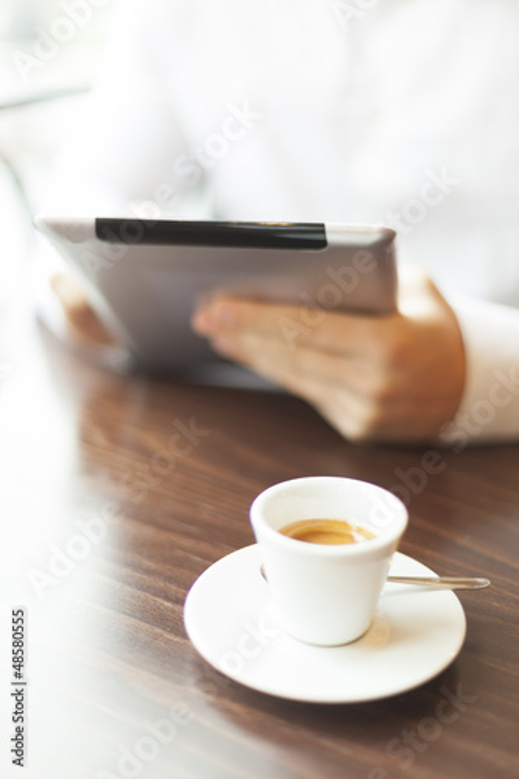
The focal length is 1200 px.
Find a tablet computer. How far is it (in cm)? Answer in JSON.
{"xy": [212, 265], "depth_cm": 63.7}
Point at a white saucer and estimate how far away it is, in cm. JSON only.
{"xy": [321, 669], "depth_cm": 47.1}
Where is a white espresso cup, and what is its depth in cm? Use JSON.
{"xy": [326, 569], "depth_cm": 47.2}
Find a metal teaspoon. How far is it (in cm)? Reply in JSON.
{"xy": [432, 581], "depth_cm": 51.3}
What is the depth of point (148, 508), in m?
0.603
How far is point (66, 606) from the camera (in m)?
0.520
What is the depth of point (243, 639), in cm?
48.5
